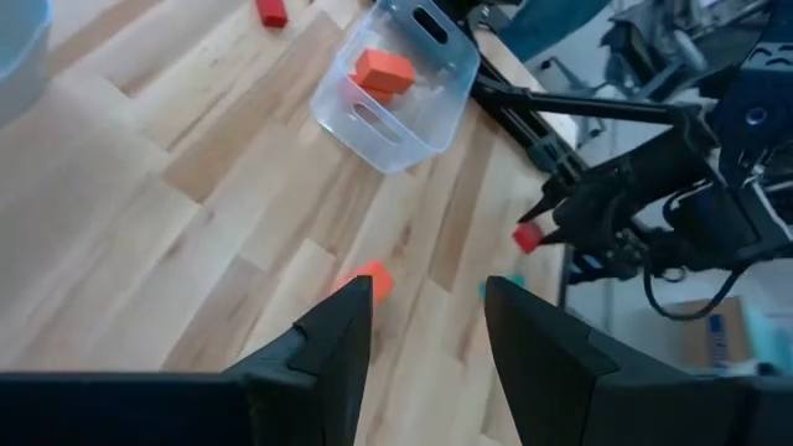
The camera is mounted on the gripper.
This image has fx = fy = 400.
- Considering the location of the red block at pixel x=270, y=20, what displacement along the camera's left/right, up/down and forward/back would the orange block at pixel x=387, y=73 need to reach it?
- Left 12.1 cm, up 4.8 cm and back 2.2 cm.
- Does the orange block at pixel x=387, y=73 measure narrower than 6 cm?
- Yes.
